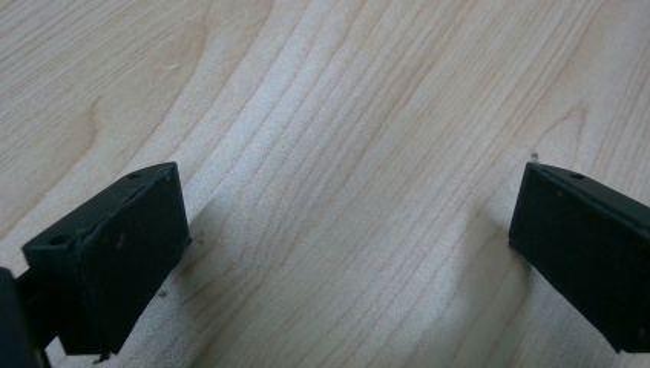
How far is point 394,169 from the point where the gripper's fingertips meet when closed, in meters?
0.027

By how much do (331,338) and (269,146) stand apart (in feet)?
0.246

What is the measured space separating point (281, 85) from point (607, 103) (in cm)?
13.7

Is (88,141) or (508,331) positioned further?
(88,141)

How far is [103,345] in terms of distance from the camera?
0.199 ft

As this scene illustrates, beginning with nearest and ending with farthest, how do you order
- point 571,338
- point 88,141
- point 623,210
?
point 623,210 → point 571,338 → point 88,141

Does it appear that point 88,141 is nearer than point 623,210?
No

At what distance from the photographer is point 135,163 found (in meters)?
0.133

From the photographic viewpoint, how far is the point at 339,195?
12.8 centimetres

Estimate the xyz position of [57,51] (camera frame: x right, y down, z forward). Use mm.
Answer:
(-120, -60, 148)

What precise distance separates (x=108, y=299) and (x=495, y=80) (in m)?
0.154

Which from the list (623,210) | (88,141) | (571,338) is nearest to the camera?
(623,210)

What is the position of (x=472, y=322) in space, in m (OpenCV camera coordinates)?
(0.051, 0.048, 0.115)

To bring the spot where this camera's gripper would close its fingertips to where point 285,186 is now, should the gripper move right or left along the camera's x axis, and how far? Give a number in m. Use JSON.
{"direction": "left", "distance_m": 0.025}

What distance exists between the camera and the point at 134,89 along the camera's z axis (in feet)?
0.466

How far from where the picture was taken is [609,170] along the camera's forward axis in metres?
0.128

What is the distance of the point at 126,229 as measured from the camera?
0.219 feet

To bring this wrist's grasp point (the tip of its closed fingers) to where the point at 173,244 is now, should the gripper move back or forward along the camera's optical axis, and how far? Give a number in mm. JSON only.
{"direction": "back", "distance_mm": 25}

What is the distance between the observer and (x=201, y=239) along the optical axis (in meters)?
0.124

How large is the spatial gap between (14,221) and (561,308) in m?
0.204

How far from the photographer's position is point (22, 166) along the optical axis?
0.133 meters

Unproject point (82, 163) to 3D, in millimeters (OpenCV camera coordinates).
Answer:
(-98, -8, 133)

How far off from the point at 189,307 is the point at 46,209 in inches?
2.76

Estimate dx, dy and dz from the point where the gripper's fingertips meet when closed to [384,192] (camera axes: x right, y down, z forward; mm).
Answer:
(13, 1, 17)

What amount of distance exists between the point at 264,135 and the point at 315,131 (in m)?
0.021

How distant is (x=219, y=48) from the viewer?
14.7cm

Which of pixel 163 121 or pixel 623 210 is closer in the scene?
pixel 623 210
